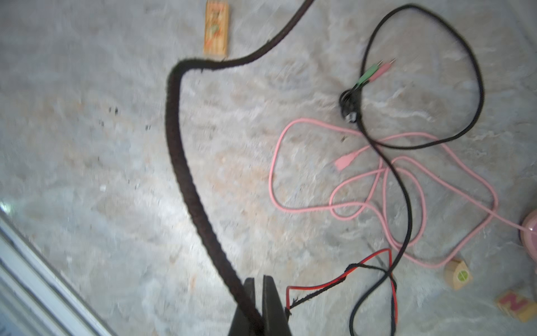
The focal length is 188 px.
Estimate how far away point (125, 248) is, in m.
0.274
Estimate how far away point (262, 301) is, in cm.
7.8
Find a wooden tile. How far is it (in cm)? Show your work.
Pixel: (217, 29)
Edge pixels: (204, 28), (228, 29)
Size in the image = √((228 − 204)² + (29 − 28)²) = 24 px
Real size ≈ 3.0 cm
Distance from the camera = focal length × real size ÷ size in the image = 188 × 3.0 ÷ 24 = 23.5 cm
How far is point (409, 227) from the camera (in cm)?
27.6
